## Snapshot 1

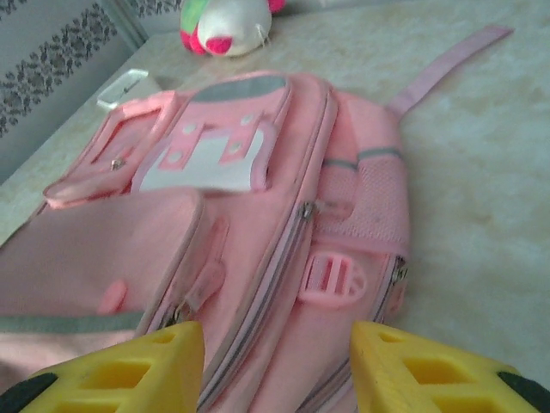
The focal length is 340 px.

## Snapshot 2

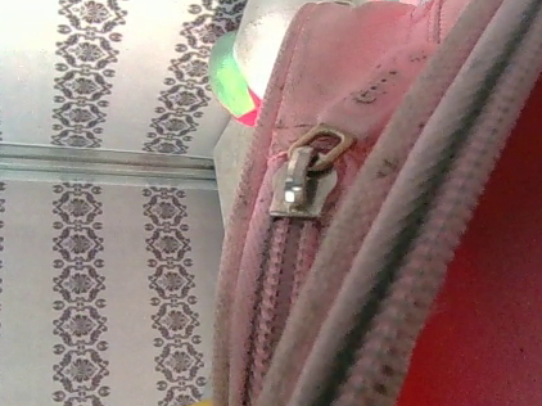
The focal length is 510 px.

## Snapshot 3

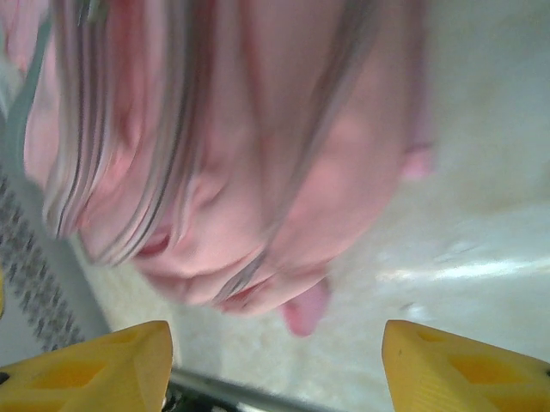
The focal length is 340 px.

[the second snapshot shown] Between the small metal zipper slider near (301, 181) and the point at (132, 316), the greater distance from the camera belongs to the point at (132, 316).
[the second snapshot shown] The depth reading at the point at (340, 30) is 10cm.
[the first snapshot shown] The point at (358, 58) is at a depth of 43cm.
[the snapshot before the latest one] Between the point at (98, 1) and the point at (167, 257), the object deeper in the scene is the point at (167, 257).
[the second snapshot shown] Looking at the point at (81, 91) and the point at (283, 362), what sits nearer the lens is the point at (283, 362).
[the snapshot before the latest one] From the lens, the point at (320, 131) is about 8cm away.
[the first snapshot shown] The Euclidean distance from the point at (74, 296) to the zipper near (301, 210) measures 15cm.
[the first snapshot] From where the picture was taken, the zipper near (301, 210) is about 22cm away.
